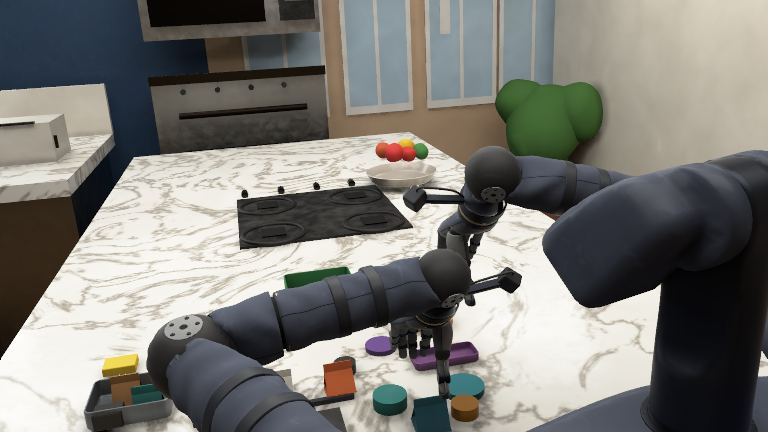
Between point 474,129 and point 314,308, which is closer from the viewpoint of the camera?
point 314,308

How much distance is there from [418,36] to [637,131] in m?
1.527

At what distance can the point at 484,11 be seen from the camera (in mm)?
4201

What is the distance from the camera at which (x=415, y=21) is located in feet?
13.540

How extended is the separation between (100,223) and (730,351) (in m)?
1.999

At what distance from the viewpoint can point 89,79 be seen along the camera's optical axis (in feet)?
12.384

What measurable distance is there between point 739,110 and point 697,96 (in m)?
0.271

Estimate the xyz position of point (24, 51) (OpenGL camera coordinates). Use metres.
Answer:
(-2.075, 0.950, -3.652)

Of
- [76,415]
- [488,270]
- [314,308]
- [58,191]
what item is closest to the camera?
[314,308]

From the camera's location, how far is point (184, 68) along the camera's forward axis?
3.881 meters

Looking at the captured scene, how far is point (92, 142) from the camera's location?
11.478ft

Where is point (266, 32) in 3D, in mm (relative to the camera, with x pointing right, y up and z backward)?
(-651, 1017, -3505)

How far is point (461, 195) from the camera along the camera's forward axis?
0.843 metres

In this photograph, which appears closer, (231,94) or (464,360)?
(464,360)

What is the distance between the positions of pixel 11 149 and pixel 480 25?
112.83 inches

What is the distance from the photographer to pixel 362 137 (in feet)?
10.679

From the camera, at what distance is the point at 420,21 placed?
4.134 metres

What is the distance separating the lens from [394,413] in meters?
1.005

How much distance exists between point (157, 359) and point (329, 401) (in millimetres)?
440

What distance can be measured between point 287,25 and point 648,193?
3.363m

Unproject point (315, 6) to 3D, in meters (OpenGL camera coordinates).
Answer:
(-0.382, 1.167, -3.526)

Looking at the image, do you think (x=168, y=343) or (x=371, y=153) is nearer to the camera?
(x=168, y=343)

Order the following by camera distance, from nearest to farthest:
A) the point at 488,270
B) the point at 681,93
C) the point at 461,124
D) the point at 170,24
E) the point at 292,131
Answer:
the point at 488,270, the point at 681,93, the point at 170,24, the point at 292,131, the point at 461,124
